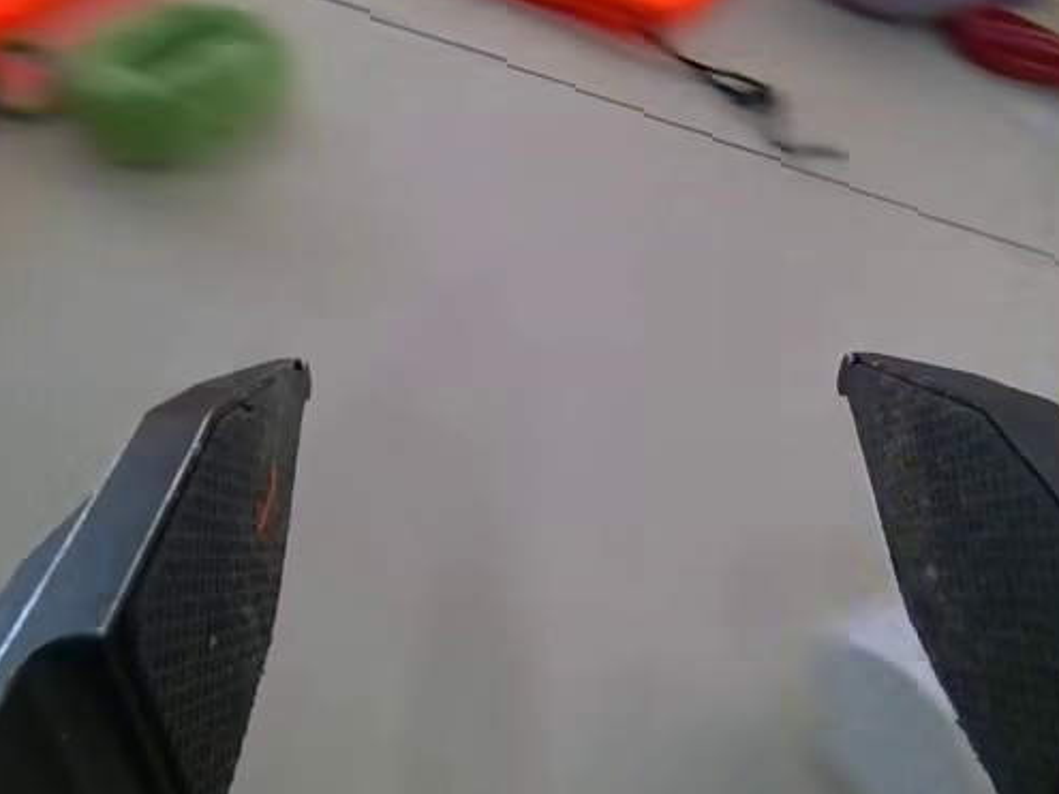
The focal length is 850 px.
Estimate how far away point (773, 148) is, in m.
0.321
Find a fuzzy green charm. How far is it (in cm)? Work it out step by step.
Location: (176, 80)
Endpoints: (136, 18), (213, 146)
Span in pixels = √((213 − 136)² + (146 − 18)²) = 149 px
Physical span ≈ 4.1 cm
Depth = focal length × physical span / span in pixels = 850 × 4.1 / 149 = 23.4 cm
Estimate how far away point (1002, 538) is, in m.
0.071
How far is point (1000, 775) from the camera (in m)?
0.071
